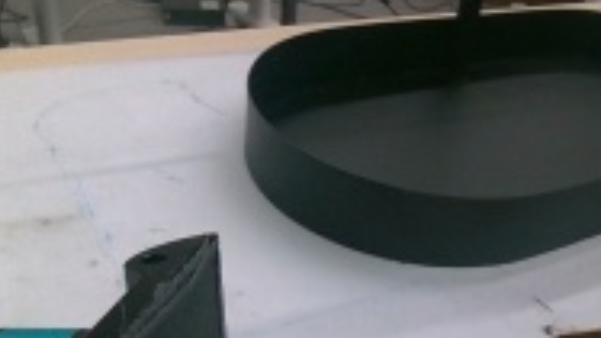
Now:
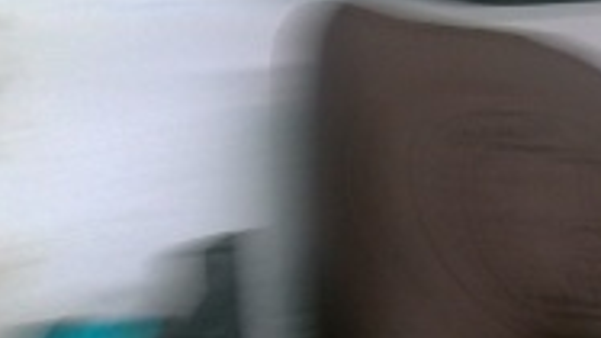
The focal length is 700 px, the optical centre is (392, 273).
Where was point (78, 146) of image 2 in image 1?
out of view
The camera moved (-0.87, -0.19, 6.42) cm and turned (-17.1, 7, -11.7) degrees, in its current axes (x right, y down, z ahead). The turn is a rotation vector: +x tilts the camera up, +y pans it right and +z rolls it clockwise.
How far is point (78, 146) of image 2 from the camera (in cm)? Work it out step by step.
Same point in image 1: out of view, so can't triangulate
Depth ~ 12.0 cm
